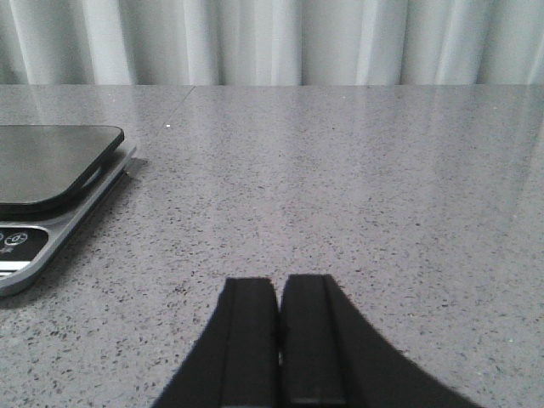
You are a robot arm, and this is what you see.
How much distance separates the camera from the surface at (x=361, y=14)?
Close to 628 mm.

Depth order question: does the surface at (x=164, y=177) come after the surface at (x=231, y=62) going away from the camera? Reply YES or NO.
NO

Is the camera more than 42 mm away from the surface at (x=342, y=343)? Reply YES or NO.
YES

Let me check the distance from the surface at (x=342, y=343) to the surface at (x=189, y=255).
About 204 mm apart.

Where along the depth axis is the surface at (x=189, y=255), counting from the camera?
It's 269 mm away.

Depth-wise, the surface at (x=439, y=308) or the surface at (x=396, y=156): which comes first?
Looks like the surface at (x=439, y=308).

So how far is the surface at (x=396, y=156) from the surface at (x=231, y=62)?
Just about 364 mm.

